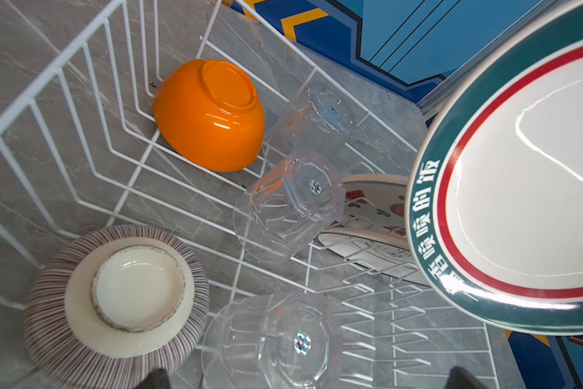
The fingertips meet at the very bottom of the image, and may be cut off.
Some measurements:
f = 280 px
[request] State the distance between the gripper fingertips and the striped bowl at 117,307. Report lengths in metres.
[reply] Around 0.129 m to the striped bowl at 117,307.
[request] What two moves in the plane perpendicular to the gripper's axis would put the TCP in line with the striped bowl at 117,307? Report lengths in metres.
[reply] It's 0.109 m left and 0.026 m down in the gripper's frame.
